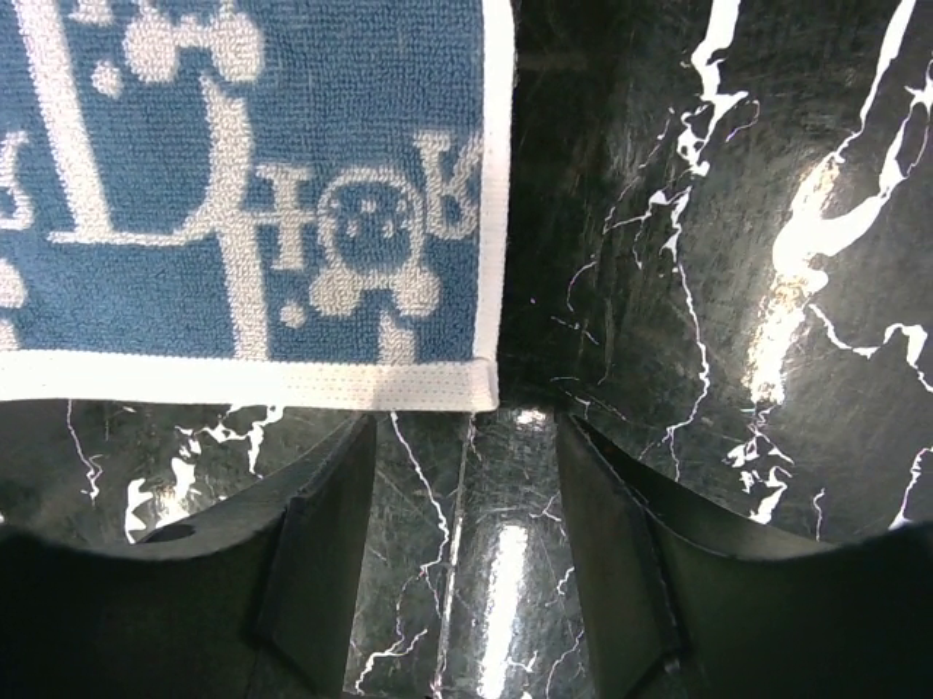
The side of the gripper that the towel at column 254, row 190 is on is the left.
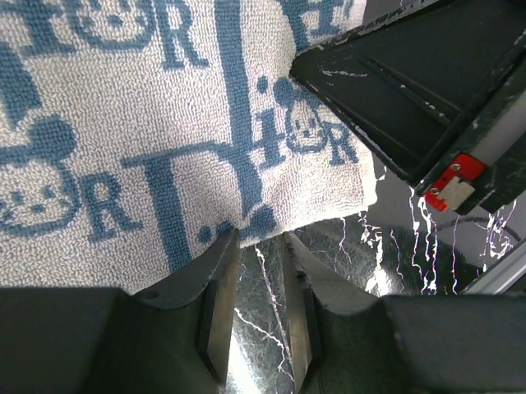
The side of the gripper that the towel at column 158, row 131 is on is the left.
